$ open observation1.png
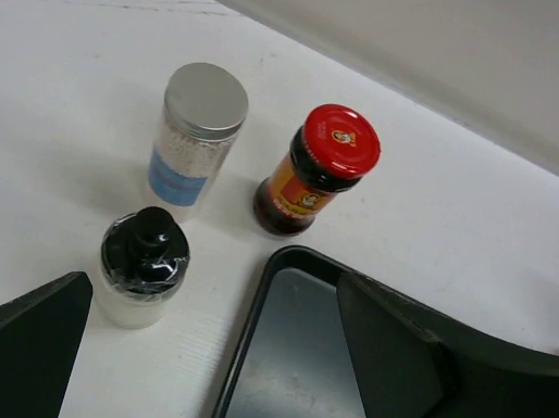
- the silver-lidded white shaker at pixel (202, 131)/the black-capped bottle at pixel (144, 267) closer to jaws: The black-capped bottle.
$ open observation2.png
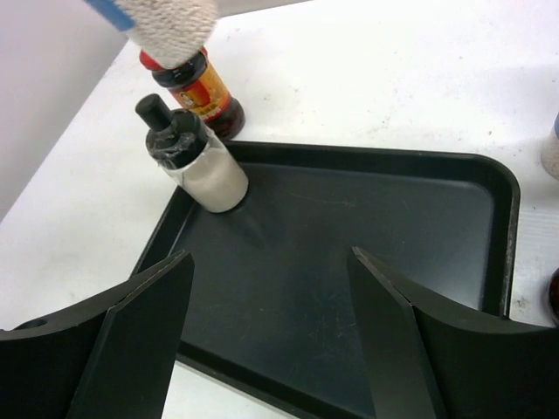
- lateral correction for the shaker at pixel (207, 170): Left.
